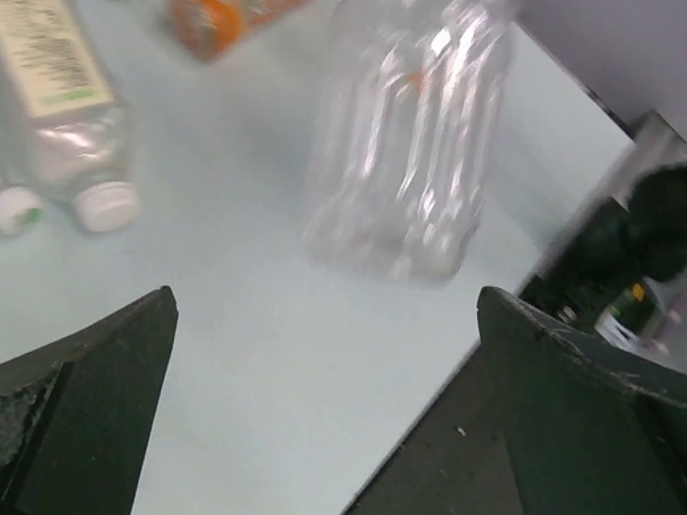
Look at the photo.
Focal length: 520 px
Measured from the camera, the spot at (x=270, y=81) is five hundred eight millimetres away.
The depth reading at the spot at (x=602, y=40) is seven hundred one millimetres.
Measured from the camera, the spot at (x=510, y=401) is one hundred twenty-three millimetres away.
